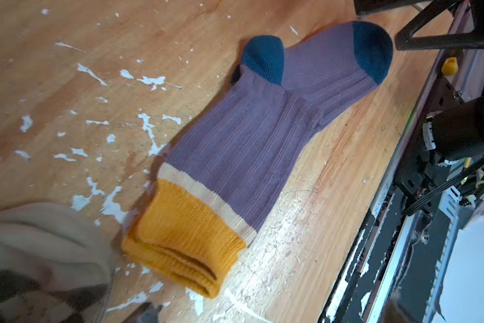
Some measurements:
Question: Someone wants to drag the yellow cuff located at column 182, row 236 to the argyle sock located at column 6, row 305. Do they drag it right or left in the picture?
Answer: left

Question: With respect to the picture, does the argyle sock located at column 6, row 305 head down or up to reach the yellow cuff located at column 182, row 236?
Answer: up

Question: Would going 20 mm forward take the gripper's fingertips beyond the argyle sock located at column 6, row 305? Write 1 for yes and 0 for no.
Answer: 0

